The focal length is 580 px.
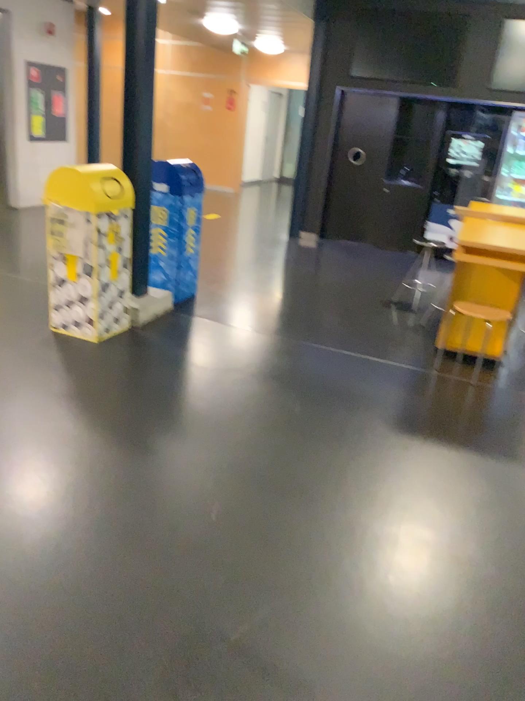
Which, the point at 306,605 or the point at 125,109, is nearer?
the point at 306,605

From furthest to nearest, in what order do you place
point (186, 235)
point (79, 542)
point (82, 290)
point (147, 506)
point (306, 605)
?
point (186, 235) > point (82, 290) > point (147, 506) > point (79, 542) > point (306, 605)

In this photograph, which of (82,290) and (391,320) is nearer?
(82,290)

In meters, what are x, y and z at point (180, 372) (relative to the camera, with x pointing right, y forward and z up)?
(-0.48, 3.45, -0.18)

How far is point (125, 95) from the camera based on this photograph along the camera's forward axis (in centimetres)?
384

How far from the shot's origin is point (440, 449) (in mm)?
2936

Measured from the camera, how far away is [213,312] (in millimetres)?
4520

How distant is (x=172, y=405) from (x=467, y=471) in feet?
4.94

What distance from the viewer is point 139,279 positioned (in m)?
4.14

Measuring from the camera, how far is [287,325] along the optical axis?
439cm

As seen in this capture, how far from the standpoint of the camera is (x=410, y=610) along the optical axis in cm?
191

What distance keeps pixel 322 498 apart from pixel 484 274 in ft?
6.30

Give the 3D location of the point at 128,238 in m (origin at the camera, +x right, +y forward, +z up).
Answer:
(-0.89, 3.88, 0.70)

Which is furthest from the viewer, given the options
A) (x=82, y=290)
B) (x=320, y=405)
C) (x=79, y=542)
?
(x=82, y=290)

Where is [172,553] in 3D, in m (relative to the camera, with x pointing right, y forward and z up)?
(-0.31, 2.04, -0.74)

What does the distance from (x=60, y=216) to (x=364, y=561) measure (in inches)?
106

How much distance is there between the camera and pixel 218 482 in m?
2.47

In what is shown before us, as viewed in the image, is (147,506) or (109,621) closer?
(109,621)

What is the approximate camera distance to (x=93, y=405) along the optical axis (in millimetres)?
2977

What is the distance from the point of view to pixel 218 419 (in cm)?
298

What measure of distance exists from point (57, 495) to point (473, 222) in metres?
2.78

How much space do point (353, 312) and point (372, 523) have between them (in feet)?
9.02

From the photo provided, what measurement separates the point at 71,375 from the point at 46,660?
1.88 metres
